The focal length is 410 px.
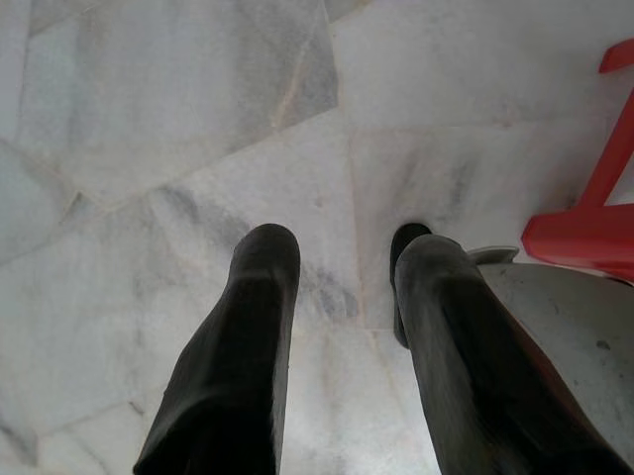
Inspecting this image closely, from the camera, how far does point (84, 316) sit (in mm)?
698

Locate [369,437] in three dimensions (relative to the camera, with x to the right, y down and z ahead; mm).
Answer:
(81, 328, 647)

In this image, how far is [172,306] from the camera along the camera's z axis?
675 millimetres

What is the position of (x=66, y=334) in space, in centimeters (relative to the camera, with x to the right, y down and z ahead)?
(-44.4, 17.6, 70.5)

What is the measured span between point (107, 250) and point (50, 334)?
0.627ft

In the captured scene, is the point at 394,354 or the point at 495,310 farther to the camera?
the point at 394,354

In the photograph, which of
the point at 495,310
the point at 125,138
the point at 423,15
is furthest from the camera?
the point at 125,138

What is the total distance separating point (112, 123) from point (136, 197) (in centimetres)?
13.1

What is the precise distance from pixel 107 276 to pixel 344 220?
41.8 centimetres

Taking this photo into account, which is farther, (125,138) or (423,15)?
(125,138)

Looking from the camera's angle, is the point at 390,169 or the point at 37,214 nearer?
the point at 390,169

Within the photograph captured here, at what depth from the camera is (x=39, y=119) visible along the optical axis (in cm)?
68.8

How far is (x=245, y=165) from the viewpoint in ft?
2.116

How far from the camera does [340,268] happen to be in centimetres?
63.6

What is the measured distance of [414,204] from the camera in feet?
2.025

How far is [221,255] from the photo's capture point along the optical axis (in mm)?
658

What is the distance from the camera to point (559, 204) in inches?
23.36

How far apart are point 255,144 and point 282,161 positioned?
0.173ft

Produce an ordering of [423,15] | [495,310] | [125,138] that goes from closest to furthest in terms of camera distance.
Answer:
[495,310] → [423,15] → [125,138]

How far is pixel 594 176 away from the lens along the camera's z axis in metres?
0.503

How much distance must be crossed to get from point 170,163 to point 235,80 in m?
0.171

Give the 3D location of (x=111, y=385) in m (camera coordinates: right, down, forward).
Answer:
(-0.363, 0.263, 0.699)

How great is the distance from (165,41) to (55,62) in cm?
20.0
